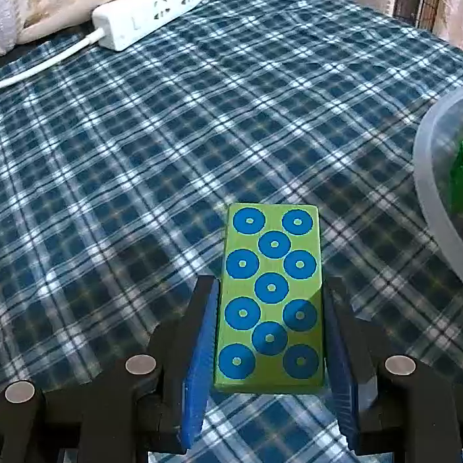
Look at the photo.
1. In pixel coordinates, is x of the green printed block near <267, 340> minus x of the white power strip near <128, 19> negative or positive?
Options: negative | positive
positive
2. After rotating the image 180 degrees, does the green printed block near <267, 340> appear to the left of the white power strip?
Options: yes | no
yes
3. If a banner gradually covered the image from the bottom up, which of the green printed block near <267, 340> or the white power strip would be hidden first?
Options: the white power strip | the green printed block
the green printed block
